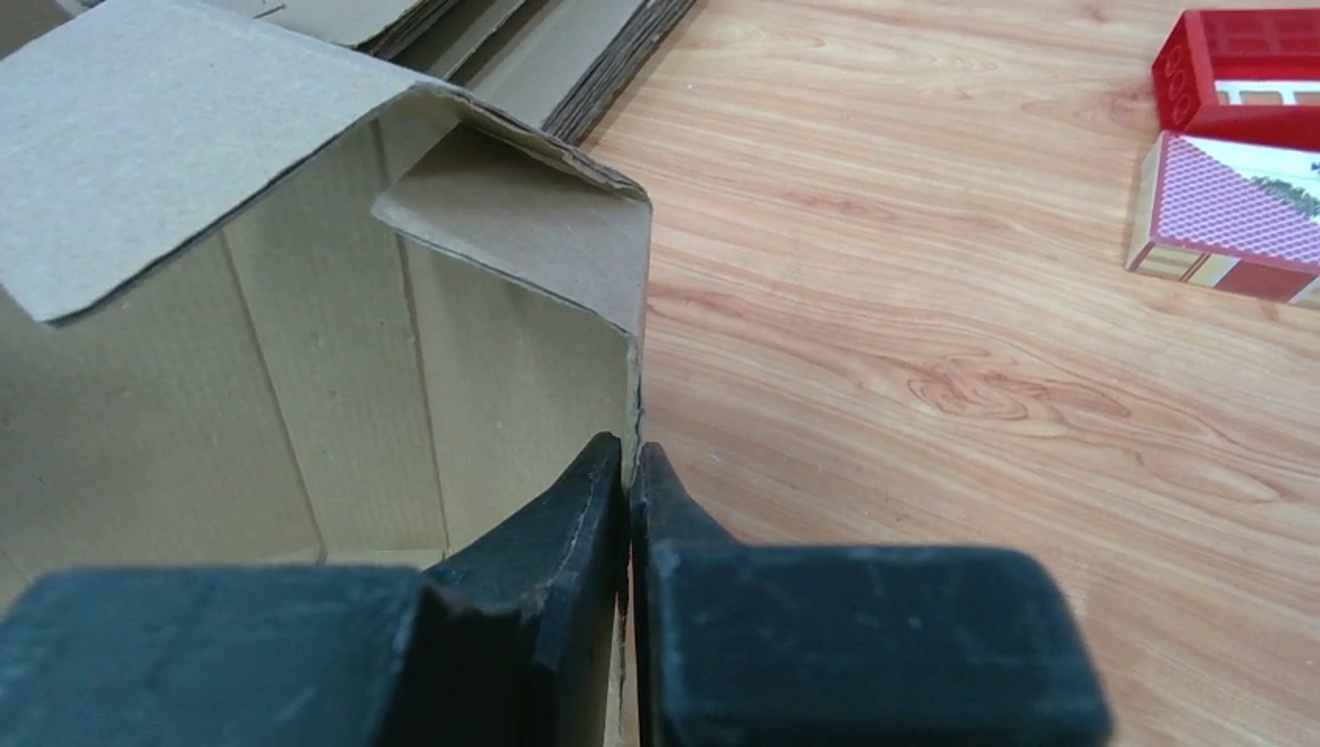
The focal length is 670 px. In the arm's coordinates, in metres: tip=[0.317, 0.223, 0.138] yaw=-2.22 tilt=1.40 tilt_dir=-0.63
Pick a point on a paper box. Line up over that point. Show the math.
Paper box: pixel (322, 265)
Spot straight below the gripper: (691, 577)
Offset right in the picture ≈ -0.079 m
Offset up in the picture ≈ 0.052 m
Picture right, in the arm's axes = (cos(yaw), sin(yaw)) = (cos(-2.22), sin(-2.22)) = (-0.605, -0.797)
Picture up, in the arm's axes = (-sin(yaw), cos(yaw)) = (0.797, -0.605)
Move = offset right × picture right + offset up × picture up = -0.079 × (-0.605, -0.797) + 0.052 × (0.797, -0.605) = (0.089, 0.032) m
Target = tip + move = (0.317, 0.223) + (0.089, 0.032) = (0.406, 0.255) m
Distance to move = √(0.089² + 0.032²) = 0.095 m
Lined up already (within 0.02 m)? 0.095 ≥ 0.02, so no
